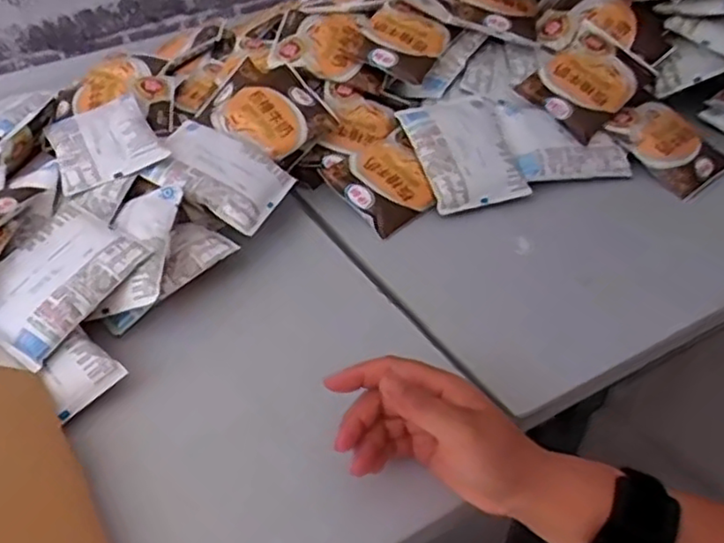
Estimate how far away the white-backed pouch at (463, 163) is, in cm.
69.5
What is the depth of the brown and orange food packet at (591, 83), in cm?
73.0
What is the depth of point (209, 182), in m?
0.63
